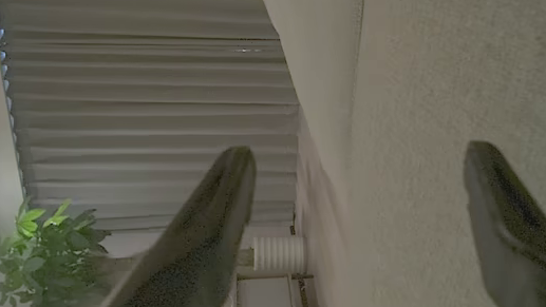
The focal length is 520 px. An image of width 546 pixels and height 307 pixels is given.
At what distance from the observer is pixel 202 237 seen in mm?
88

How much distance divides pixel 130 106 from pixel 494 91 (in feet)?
12.896

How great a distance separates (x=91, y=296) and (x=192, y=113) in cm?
139.4

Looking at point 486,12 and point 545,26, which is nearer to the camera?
point 545,26

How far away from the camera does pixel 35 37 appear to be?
3695 mm

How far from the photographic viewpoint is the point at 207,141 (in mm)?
4080

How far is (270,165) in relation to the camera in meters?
4.154

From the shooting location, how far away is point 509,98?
0.539ft

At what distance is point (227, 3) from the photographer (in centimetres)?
363.2

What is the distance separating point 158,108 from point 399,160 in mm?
3800

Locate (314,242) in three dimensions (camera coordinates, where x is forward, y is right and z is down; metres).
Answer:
(3.281, 0.261, 0.551)

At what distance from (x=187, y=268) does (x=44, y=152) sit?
14.130 ft

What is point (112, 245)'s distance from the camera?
4.142 metres

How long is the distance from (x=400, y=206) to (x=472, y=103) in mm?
96

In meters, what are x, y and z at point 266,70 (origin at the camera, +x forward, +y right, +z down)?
(3.846, -0.043, -0.613)

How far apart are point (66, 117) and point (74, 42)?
56.3 centimetres

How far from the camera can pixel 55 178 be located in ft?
13.685

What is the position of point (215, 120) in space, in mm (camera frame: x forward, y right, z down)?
(4013, -417, -249)

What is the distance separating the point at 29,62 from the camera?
3770 mm
